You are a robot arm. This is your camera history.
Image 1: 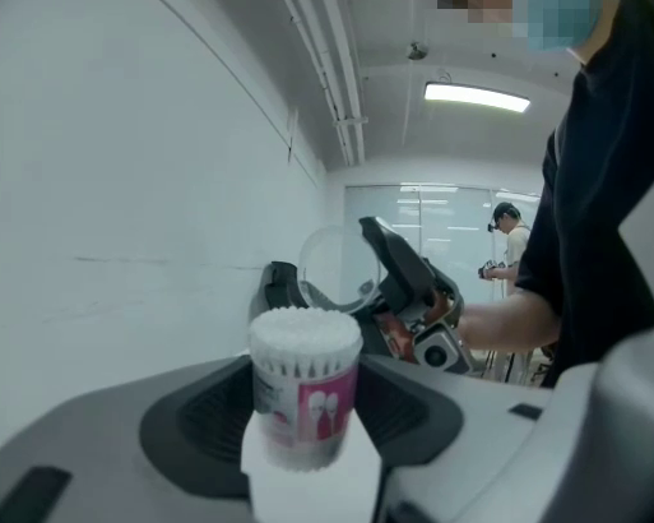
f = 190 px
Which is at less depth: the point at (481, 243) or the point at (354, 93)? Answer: the point at (354, 93)
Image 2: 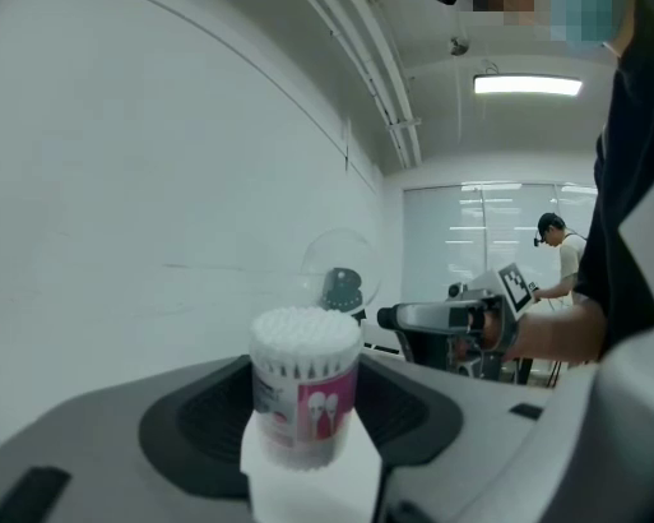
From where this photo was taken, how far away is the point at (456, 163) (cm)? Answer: 227 cm
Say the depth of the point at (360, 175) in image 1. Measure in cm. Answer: 271 cm
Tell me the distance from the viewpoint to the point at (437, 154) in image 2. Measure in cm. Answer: 241 cm
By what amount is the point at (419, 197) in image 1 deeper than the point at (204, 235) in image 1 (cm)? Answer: 182 cm
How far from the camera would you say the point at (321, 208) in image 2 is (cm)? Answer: 129 cm
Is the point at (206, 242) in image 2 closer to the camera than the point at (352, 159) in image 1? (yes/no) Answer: yes
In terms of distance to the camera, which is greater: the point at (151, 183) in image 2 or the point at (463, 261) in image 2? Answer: the point at (463, 261) in image 2
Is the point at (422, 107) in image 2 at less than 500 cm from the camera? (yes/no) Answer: yes
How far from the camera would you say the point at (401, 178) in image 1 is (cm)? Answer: 259 cm
